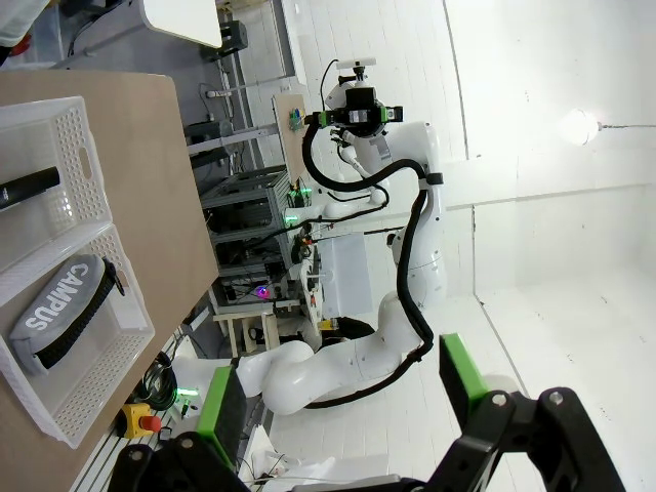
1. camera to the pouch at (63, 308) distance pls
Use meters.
0.42
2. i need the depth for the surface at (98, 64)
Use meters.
1.59
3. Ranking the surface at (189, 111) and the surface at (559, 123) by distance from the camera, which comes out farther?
surface at (559, 123)
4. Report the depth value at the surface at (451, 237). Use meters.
4.19
